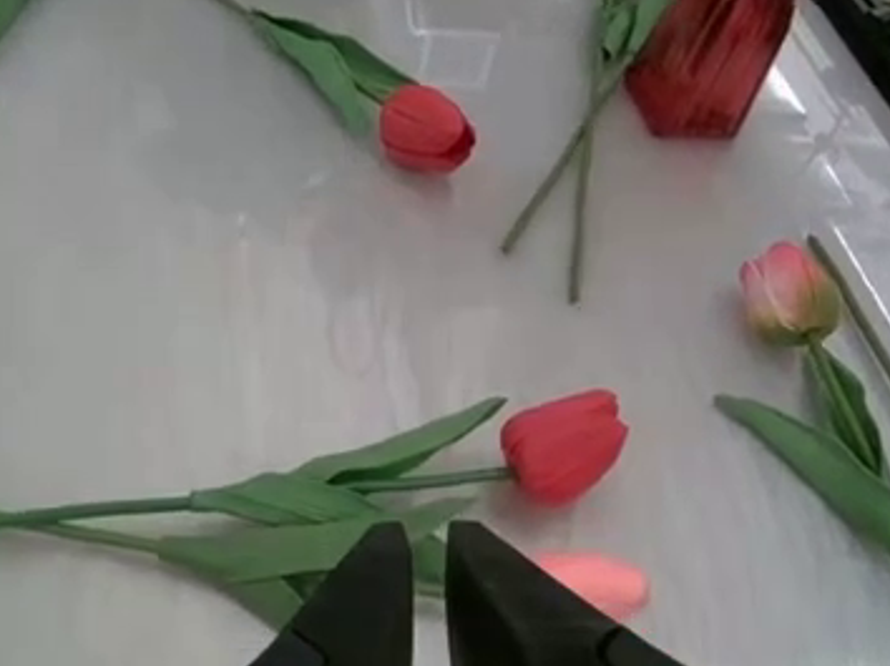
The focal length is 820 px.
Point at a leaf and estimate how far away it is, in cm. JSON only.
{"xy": [851, 488], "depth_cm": 31.2}
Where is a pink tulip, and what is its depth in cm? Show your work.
Position in the image: (788, 290)
Opposite edges: (760, 257), (816, 340)
Size in the image = √((816 - 760)² + (340 - 257)²) = 100 px
True size ≈ 4.4 cm
Depth = focal length × true size / size in the image = 820 × 4.4 / 100 = 36.1 cm
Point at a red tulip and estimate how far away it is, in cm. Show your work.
Position in the image: (566, 433)
Opposite edges: (511, 468), (628, 429)
Size in the image = √((628 - 511)² + (468 - 429)²) = 123 px
True size ≈ 4.5 cm
Depth = focal length × true size / size in the image = 820 × 4.5 / 123 = 30.0 cm
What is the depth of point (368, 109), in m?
0.419
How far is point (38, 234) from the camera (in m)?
0.345
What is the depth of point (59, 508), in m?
0.270
